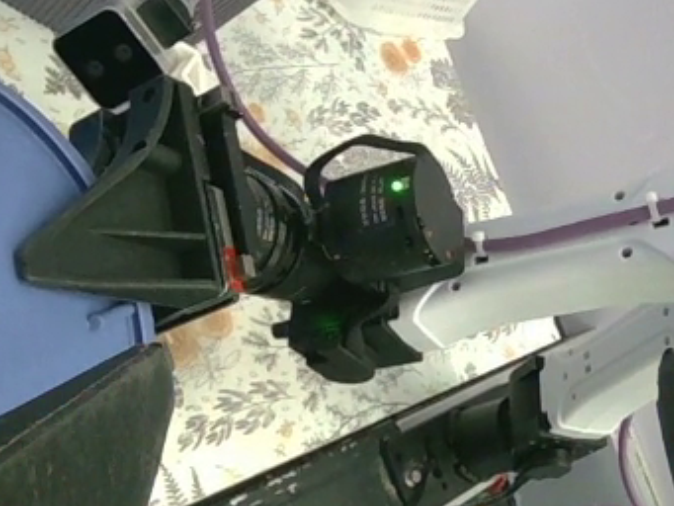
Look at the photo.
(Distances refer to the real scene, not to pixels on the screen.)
Q: What distance separates point column 487, row 412 from point column 220, row 119?
A: 42.6 cm.
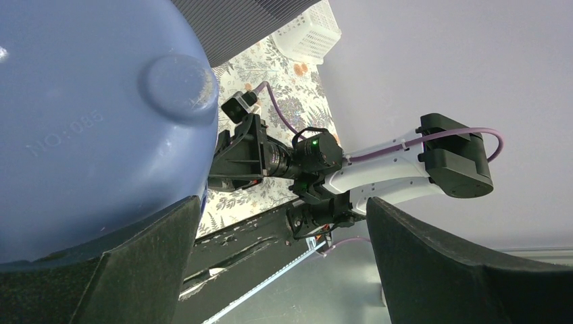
Q: What distance separates point column 440, row 181 from point column 441, row 275?
A: 38.0 cm.
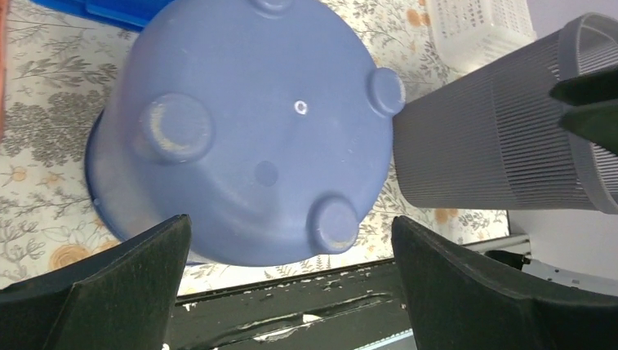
Q: What distance separates point column 206, row 119 from point column 72, row 336?
A: 13.0 cm.
